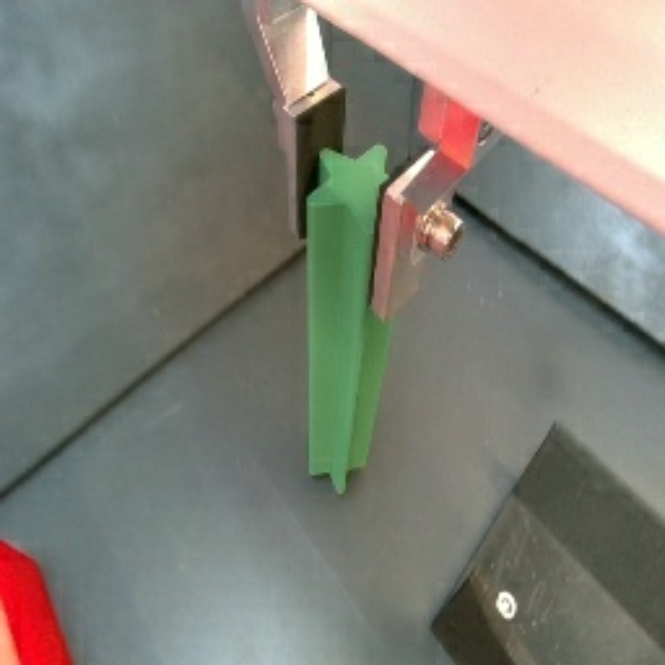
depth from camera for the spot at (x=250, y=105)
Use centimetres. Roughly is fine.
31
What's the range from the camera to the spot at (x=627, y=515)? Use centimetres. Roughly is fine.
21
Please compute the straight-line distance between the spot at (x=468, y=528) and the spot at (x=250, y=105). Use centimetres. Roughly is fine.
27
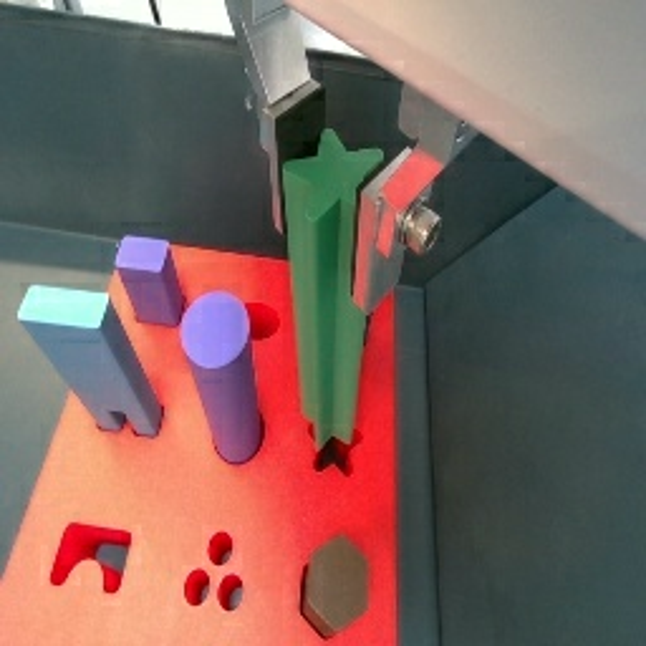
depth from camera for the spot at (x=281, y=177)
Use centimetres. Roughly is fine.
14
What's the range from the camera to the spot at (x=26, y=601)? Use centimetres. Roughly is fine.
22
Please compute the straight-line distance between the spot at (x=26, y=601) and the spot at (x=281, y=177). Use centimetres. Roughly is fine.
23
